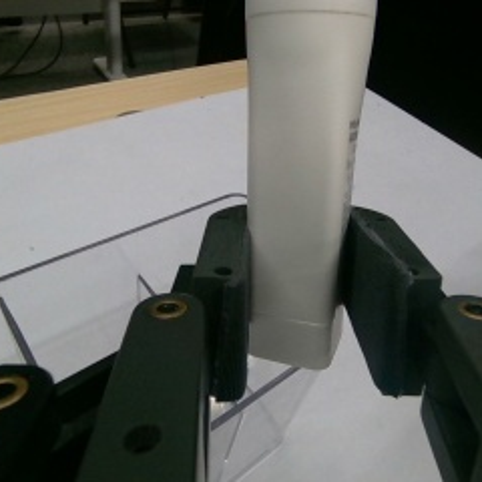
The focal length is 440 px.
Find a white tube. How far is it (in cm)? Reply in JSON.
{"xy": [310, 35], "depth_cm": 8.2}
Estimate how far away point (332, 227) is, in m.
0.094
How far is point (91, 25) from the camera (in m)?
1.891
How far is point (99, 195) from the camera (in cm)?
28.4
